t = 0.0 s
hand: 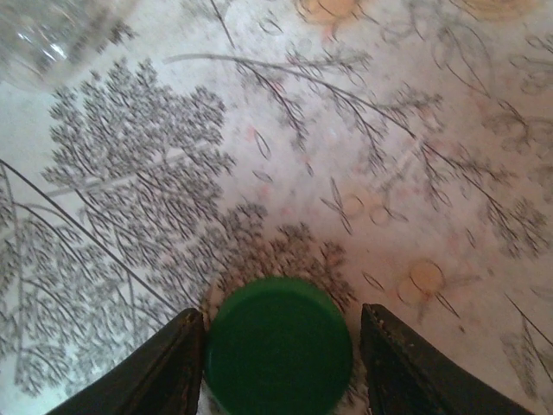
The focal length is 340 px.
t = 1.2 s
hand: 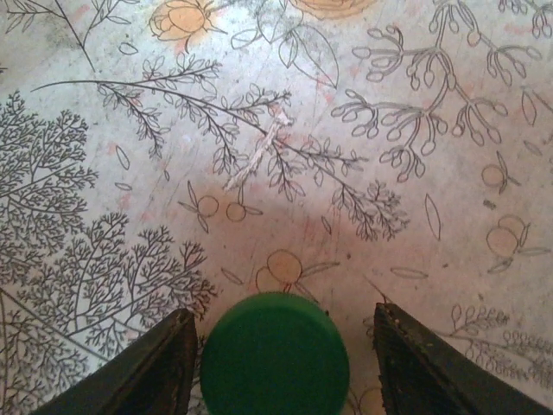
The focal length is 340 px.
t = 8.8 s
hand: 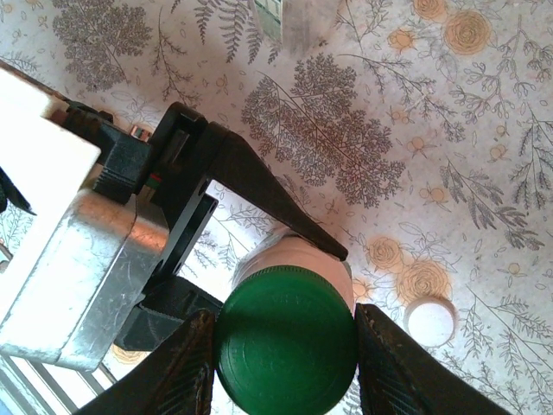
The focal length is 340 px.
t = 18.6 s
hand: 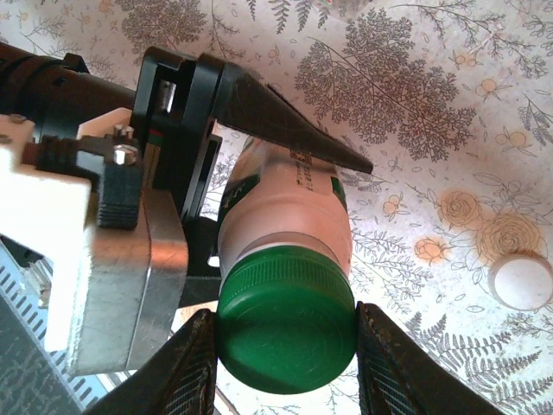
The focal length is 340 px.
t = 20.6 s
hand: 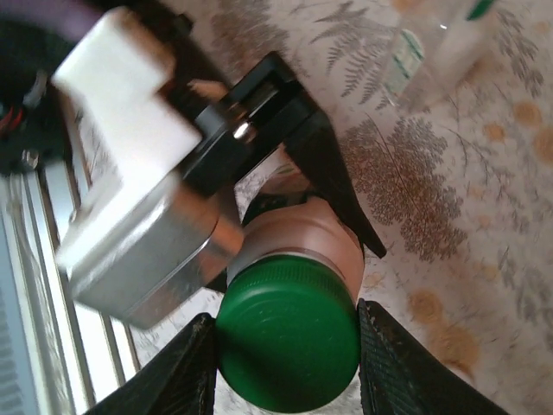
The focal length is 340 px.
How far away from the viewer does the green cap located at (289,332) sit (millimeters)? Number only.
91

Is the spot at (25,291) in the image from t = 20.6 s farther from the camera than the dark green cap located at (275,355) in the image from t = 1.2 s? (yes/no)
yes

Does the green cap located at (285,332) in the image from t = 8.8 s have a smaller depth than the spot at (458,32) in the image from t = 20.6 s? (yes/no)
yes

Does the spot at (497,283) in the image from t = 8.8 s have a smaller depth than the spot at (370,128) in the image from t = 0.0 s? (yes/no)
no

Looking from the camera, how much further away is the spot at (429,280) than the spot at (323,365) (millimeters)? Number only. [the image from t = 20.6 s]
209

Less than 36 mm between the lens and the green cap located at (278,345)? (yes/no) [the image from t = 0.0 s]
no

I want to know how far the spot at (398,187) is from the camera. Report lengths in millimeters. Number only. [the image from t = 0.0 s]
102

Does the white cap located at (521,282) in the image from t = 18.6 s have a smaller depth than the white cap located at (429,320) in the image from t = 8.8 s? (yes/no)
yes

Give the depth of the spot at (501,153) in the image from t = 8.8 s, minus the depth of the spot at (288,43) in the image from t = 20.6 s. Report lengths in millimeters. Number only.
-79

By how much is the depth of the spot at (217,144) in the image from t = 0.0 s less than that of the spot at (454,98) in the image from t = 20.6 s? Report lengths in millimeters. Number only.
236

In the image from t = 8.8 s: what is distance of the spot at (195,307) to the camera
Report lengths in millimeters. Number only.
170

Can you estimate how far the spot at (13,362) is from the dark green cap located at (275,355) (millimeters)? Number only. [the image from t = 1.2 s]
80

